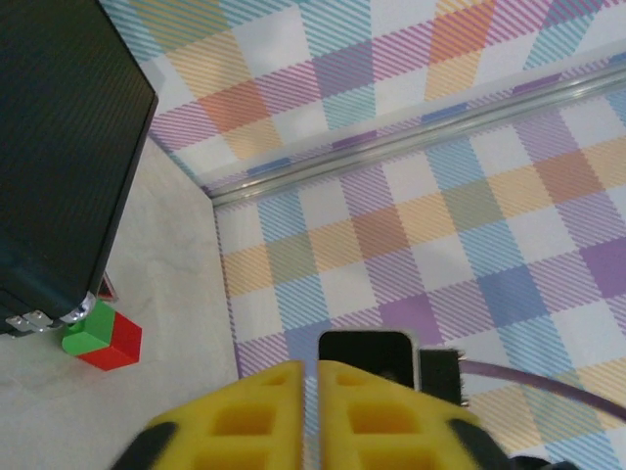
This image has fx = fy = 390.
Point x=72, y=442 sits 273 mm from the camera.
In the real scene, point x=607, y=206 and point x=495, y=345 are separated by 315 mm, point to point.
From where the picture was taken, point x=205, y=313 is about 567 mm away.
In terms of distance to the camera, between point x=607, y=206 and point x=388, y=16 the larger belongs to point x=607, y=206.
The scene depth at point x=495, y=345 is 623 mm.
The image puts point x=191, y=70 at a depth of 506 mm.
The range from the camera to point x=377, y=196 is 748 mm.
